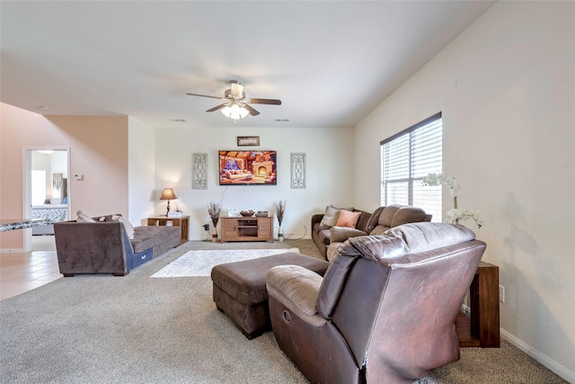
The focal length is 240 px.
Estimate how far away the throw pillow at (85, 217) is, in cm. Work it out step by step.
Edge pixels: (76, 219), (96, 221)
Real span ≈ 27.1 cm
Span in pixels = √((96 - 76)² + (221 - 219)²) = 20 px
Distance = focal length × real span / span in pixels = 240 × 27.1 / 20 = 325.2 cm
